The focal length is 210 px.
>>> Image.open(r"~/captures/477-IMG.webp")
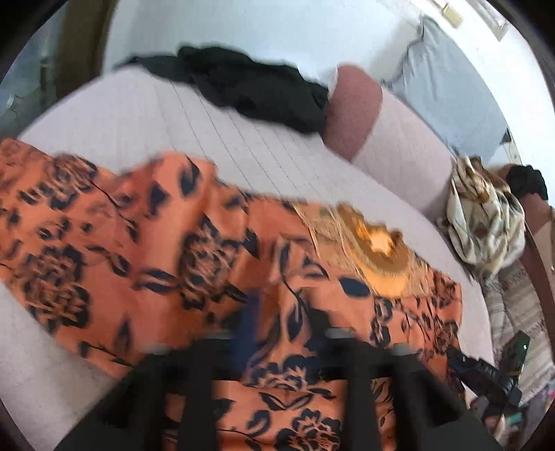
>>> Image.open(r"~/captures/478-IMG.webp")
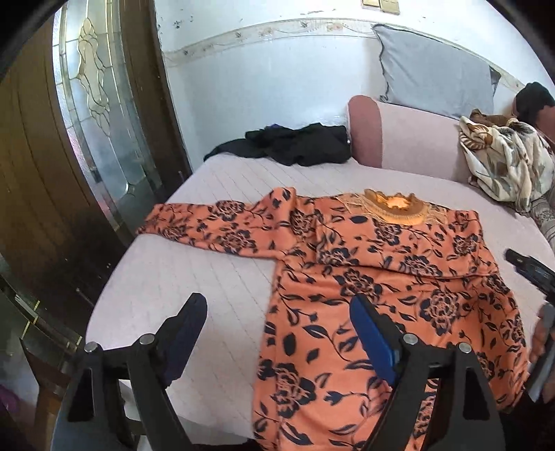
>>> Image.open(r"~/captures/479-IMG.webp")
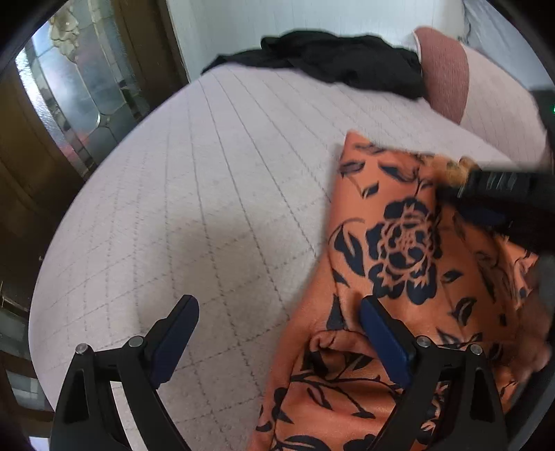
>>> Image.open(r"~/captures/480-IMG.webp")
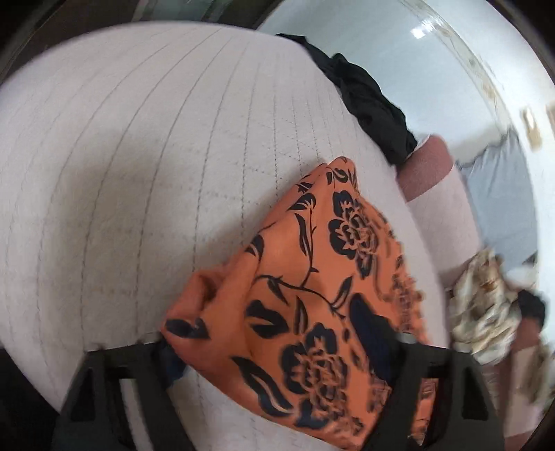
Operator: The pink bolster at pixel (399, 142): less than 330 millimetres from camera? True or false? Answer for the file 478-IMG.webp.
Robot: False
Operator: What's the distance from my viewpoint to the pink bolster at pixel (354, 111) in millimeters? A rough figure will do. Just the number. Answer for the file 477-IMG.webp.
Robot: 406
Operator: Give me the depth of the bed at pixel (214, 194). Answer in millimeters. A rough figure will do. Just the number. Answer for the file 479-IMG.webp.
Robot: 185
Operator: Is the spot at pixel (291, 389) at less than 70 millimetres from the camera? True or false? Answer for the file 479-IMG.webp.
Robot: False
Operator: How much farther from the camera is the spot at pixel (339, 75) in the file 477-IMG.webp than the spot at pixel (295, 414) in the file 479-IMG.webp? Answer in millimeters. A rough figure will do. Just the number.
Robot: 341
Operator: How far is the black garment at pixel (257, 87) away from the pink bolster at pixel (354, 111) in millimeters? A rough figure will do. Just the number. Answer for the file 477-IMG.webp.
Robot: 246
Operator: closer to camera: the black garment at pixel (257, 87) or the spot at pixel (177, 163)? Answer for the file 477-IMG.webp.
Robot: spot at pixel (177, 163)
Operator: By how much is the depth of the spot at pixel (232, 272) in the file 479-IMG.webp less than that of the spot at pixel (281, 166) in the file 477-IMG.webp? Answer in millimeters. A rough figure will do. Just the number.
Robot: 142
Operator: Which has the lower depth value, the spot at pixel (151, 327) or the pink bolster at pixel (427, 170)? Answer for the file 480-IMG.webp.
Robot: spot at pixel (151, 327)
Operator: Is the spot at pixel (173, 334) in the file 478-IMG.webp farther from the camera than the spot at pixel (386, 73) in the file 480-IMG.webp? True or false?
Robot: False
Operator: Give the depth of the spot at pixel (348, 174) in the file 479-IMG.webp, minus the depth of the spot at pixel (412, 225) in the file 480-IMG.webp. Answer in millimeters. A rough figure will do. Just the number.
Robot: -331
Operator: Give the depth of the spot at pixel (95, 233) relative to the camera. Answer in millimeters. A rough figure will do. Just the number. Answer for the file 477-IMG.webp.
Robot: 125
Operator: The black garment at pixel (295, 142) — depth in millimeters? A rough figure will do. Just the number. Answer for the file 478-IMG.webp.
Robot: 609
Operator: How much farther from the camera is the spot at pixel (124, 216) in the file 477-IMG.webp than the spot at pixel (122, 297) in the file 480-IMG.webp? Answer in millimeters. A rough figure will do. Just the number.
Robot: 57
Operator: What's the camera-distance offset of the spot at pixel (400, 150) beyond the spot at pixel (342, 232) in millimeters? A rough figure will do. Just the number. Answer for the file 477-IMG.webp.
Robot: 190
